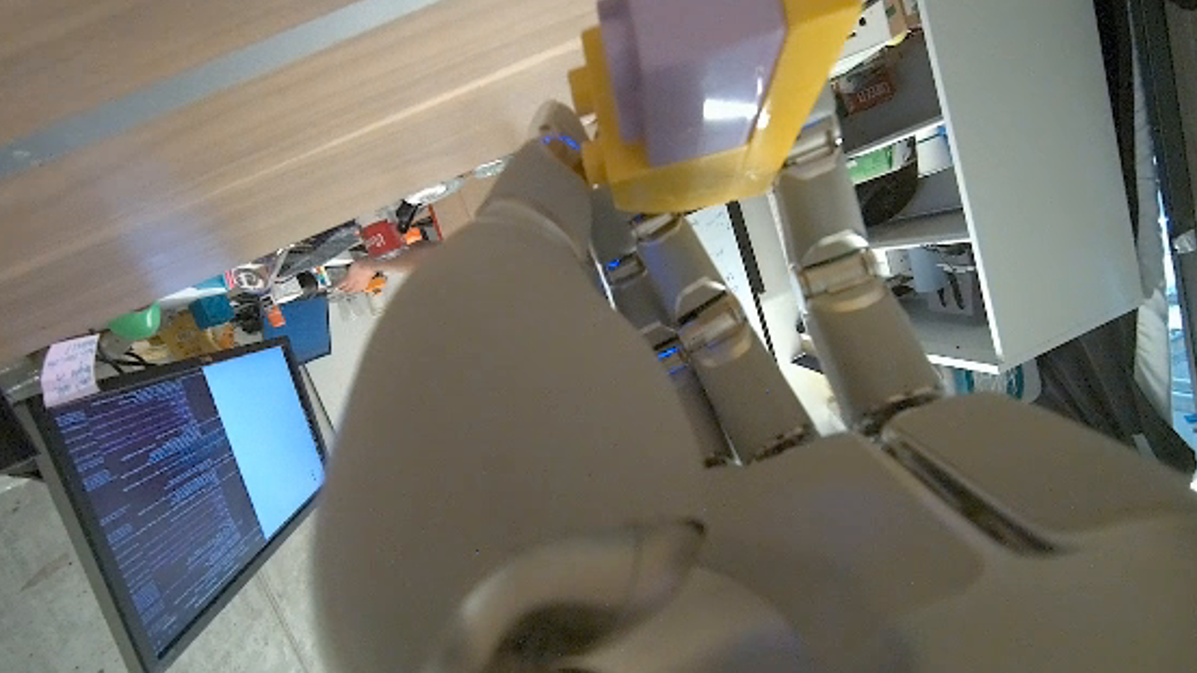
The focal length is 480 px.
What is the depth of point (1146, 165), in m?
1.196
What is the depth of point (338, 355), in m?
2.084
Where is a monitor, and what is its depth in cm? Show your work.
Location: (185, 487)
Endpoints: (150, 371), (242, 584)
Size in the image = √((242 − 150)² + (584 − 371)²) = 232 px
Actual size ≈ 36.4 cm
Distance = focal length × actual size ÷ size in the image = 480 × 36.4 ÷ 232 = 75.3 cm
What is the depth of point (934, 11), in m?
1.107
